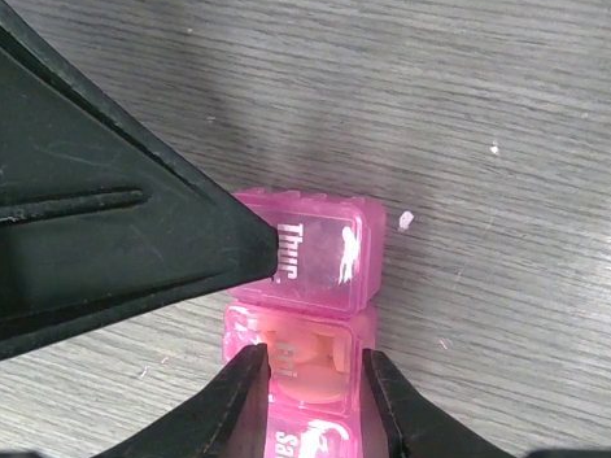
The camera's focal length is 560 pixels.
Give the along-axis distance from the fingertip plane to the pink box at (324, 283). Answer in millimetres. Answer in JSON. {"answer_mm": 6}
